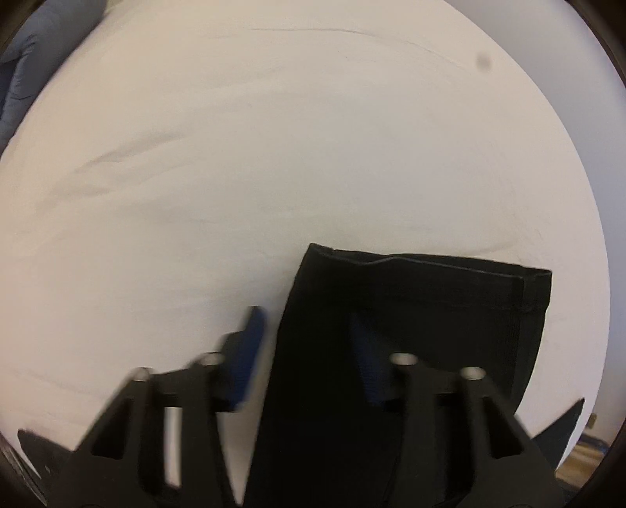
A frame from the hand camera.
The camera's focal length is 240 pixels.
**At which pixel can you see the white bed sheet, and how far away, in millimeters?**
column 273, row 136, 155 mm

